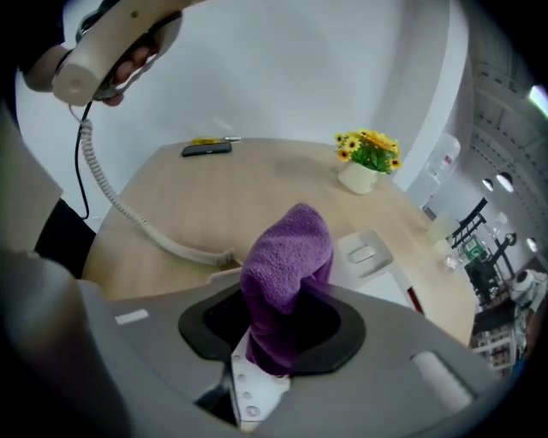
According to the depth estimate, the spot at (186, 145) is 423 mm from the camera.
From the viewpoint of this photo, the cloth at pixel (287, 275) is 79 mm away.
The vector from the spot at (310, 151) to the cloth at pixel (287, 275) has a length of 546 mm.
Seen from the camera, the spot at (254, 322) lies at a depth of 83 mm.
